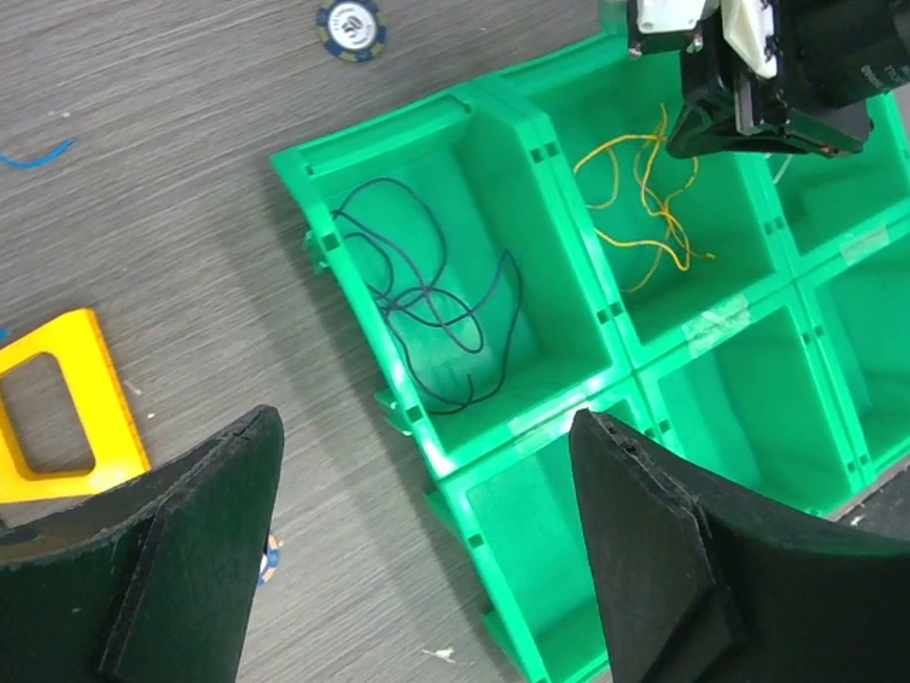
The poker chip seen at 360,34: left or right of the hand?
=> Left
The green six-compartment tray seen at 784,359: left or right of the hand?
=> Right
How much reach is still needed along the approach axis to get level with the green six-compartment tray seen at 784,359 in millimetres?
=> 151 mm
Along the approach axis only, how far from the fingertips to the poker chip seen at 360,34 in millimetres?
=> 285 mm
